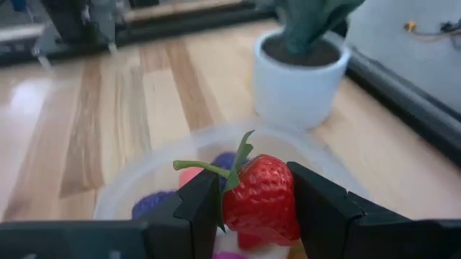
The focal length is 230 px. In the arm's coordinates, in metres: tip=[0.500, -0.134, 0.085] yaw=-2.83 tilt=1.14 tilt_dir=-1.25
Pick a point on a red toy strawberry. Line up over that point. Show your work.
Red toy strawberry: at (261, 199)
Spot straight below the gripper: (254, 171)
Offset right in the picture ~ 0.001 m
Offset up in the picture ~ -0.021 m
Picture right, in the arm's axes = (cos(yaw), sin(yaw)) = (cos(-2.83), sin(-2.83)) = (-0.952, -0.307)
Picture up, in the arm's axes = (-sin(yaw), cos(yaw)) = (0.307, -0.952)
Move = offset right * picture right + offset up * picture up = 0.001 * (-0.952, -0.307) + (-0.021) * (0.307, -0.952) = (-0.007, 0.020) m
New position = tip + move = (0.500, -0.134) + (-0.007, 0.020) = (0.493, -0.114) m
Distance to move = sqrt((-0.007)**2 + 0.020**2) = 0.021 m
Lined up before the move (within 0.02 m)? 0.021 >= 0.02, so no
